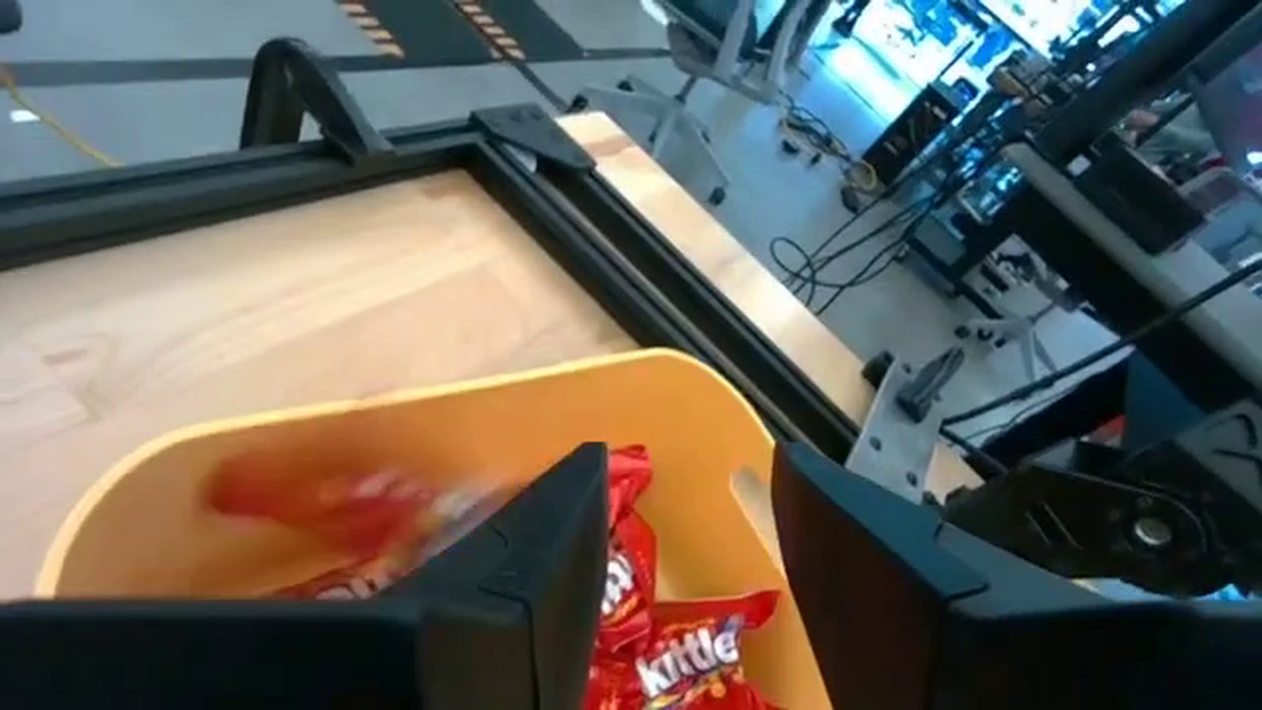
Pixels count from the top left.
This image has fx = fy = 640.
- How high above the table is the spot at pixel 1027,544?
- 8 cm.
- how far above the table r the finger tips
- 15 cm.
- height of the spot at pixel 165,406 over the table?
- 0 cm.
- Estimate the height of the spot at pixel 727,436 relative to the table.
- 6 cm.
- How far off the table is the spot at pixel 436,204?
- 0 cm.
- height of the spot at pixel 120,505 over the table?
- 7 cm.
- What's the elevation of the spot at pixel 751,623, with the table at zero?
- 4 cm.
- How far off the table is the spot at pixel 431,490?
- 4 cm.
